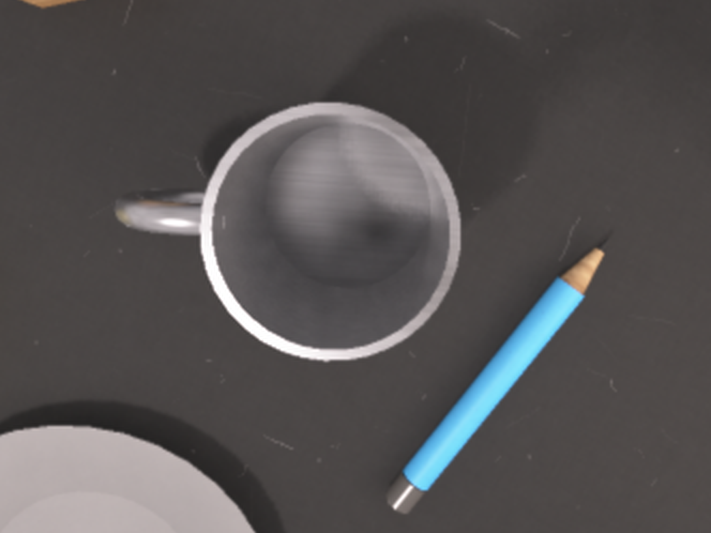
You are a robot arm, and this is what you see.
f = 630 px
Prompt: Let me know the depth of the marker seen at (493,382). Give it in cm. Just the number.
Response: 25.9

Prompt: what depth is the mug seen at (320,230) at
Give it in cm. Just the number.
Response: 25.9

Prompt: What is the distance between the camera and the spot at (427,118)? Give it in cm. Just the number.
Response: 25.2

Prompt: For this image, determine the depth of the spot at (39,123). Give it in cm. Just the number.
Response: 26.0

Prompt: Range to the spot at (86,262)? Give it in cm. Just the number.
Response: 27.0

